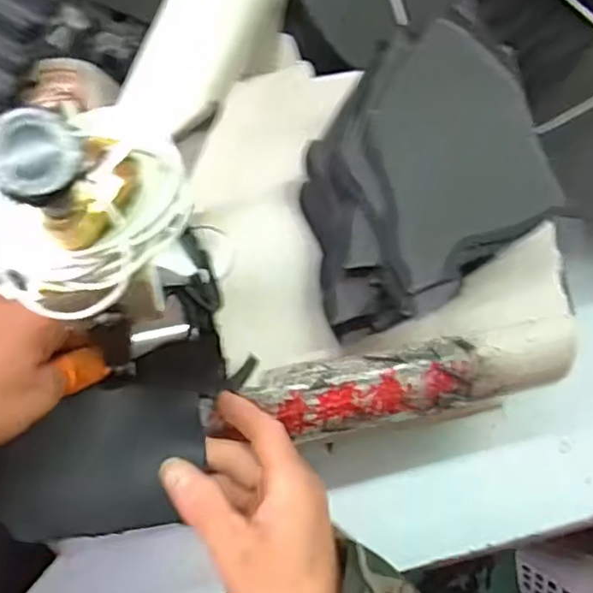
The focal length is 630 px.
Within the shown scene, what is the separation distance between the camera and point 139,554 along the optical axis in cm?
45.2

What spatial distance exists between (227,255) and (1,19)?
174 mm

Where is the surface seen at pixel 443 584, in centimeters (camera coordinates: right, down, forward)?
(30.3, 59.6, 127.2)

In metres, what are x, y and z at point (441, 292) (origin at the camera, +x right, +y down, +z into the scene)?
(0.074, -0.001, 0.333)

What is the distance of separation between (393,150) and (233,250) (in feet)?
0.349

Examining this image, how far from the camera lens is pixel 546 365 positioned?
411 mm

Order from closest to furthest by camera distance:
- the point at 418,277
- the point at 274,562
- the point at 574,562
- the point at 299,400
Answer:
the point at 274,562 → the point at 418,277 → the point at 299,400 → the point at 574,562

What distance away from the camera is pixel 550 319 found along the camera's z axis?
0.407 m

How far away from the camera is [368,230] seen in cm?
35.5

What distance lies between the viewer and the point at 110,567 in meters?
0.454

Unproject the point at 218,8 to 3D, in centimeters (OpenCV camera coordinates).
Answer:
(-3.5, -12.4, 28.5)

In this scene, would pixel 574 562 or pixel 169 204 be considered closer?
pixel 169 204

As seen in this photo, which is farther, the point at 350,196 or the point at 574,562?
the point at 574,562

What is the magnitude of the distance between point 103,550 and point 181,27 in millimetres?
372

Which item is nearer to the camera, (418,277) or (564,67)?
(418,277)

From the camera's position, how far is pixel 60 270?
0.194 meters

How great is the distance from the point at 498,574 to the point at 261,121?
1227mm

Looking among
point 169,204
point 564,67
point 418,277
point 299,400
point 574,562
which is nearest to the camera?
point 169,204

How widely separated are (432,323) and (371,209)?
8.4cm

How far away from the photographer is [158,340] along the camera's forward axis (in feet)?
1.183

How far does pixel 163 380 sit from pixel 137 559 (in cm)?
16.6

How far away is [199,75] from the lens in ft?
0.895

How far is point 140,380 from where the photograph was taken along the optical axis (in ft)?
1.248
